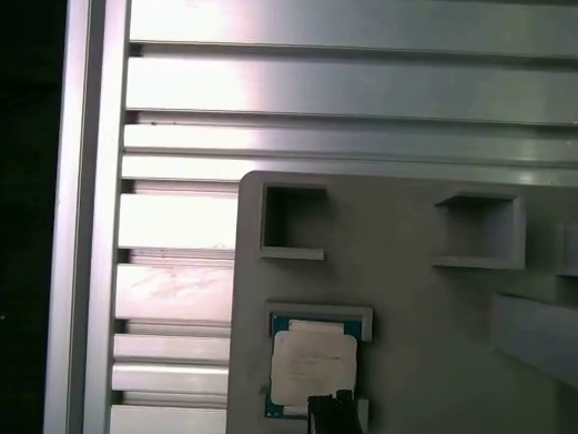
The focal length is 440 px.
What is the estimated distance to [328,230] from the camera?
0.795ft

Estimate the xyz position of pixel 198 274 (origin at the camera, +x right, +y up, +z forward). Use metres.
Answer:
(-0.051, -0.033, 0.250)

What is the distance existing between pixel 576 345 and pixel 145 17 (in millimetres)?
274

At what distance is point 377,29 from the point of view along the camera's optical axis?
25.7cm

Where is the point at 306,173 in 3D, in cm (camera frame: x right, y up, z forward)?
(1.0, 2.4, 24.9)

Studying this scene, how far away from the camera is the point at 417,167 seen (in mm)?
251

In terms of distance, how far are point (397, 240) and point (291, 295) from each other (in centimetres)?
6.6

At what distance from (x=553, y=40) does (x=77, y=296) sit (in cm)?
31.1

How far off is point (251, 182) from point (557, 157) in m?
0.176

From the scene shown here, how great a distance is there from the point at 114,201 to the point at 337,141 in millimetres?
132

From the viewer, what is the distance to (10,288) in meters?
1.082

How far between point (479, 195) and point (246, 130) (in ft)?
0.432

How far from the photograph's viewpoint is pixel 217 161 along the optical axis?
256 millimetres

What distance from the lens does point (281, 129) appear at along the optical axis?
256 millimetres

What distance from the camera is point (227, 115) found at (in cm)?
25.8

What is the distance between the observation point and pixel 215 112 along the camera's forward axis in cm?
25.8

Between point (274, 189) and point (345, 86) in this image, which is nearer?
point (274, 189)

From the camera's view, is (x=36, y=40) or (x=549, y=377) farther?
(x=36, y=40)

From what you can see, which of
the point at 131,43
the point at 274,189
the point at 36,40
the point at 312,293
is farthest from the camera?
the point at 36,40

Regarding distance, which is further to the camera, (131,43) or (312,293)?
(131,43)

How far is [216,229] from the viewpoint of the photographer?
0.252 m

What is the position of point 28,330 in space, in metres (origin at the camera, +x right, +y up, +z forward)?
(-0.633, -0.275, 1.073)

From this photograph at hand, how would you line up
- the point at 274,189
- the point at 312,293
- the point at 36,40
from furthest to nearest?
the point at 36,40 > the point at 312,293 > the point at 274,189
